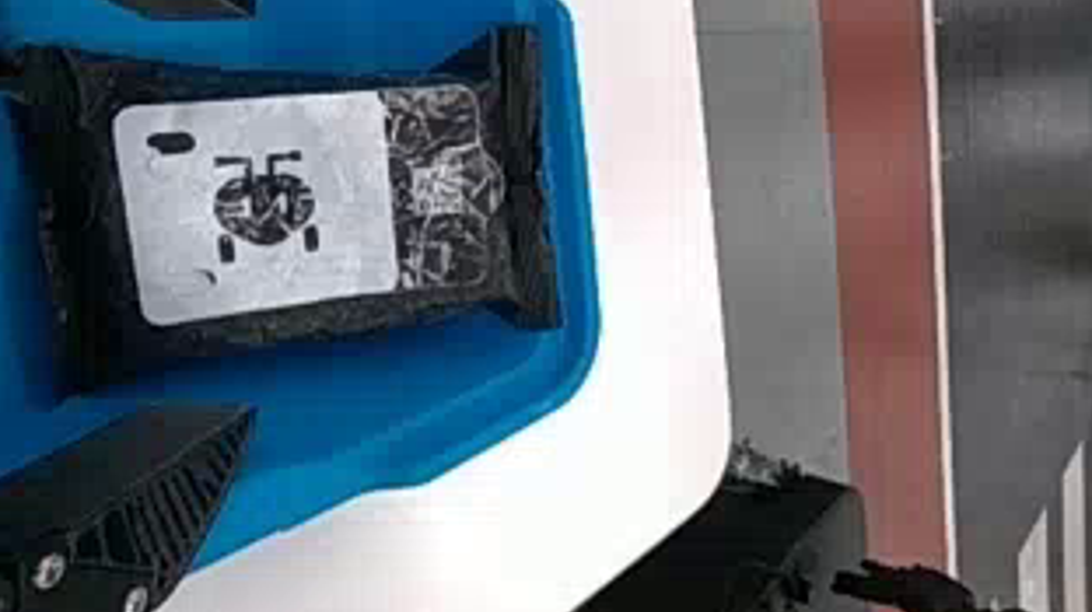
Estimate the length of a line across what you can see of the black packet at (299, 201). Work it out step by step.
Real size ≈ 12.3 cm
Endpoints: (45, 221), (544, 183)
Size in the image = √((544 - 45)² + (221 - 183)²) = 500 px
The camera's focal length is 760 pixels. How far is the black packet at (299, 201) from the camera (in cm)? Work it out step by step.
Distance = focal length × real size / size in the image = 760 × 12.3 / 500 = 18.7 cm
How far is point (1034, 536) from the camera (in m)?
3.749
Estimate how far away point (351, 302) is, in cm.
19.1
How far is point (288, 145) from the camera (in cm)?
18.2
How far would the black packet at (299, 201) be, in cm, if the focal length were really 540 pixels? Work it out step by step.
Distance = focal length × real size / size in the image = 540 × 12.3 / 500 = 13.3 cm
